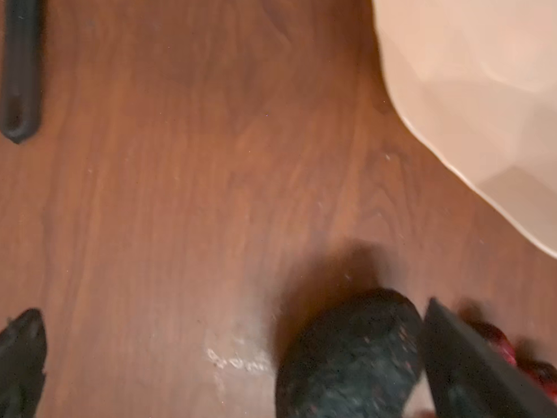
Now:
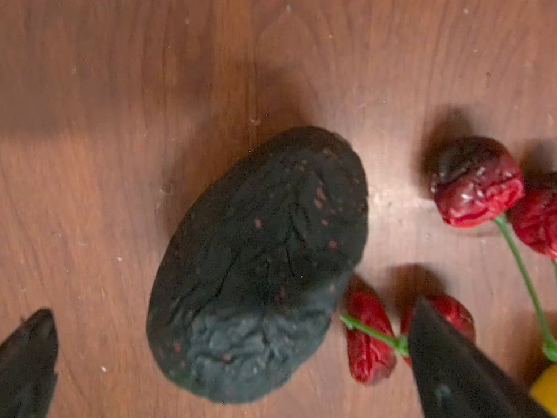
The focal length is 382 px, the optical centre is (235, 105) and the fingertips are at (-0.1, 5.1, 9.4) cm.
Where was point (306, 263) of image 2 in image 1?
[392, 372]
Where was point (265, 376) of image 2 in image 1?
out of view
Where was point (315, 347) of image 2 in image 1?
out of view
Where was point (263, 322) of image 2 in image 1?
[365, 404]
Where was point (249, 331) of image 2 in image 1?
[356, 408]
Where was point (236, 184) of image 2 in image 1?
[348, 314]
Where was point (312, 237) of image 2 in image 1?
[397, 357]
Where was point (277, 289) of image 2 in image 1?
[375, 384]
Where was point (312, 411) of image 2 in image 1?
out of view
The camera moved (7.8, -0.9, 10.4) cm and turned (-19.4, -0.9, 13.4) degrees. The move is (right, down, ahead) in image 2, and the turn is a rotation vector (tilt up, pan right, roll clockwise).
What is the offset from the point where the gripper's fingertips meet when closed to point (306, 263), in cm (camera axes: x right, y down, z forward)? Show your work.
In image 1: (392, 372)
Lens distortion: small
With the camera's turn undone = (392, 372) rotated by (19.4, 0.9, -13.4) degrees = (413, 177)
Parallax in x = 413 - 306 = 107 px
Pixels from centre = 413 - 235 = 178 px
Depth = (focal length · move right - pixels from centre · move ahead) / parallax = (382 · 7.8 - 178 · 10.4) / 107 = (2979.6 - 1851.2) / 107 = 1128.4 / 107 = 10.5 cm
Right of the camera ≈ 2.0 cm
Down from the camera ≈ 4.1 cm
Offset = (right, down, depth) - fingertips = (2.0, 4.1, 10.5) - (-0.1, 5.1, 9.4) = (2.1, -1.0, 1.1) cm
Between the fingers? maybe
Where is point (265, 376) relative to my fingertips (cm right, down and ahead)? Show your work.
In image 1: out of view, so can't triangulate
Estimated depth ≈ 11.1 cm
Right of the camera ≈ 0.9 cm
Down from the camera ≈ 7.3 cm
Offset = (right, down, depth) - fingertips = (0.9, 7.3, 11.1) - (-0.1, 5.1, 9.4) = (1.0, 2.2, 1.7) cm
Between the fingers? no
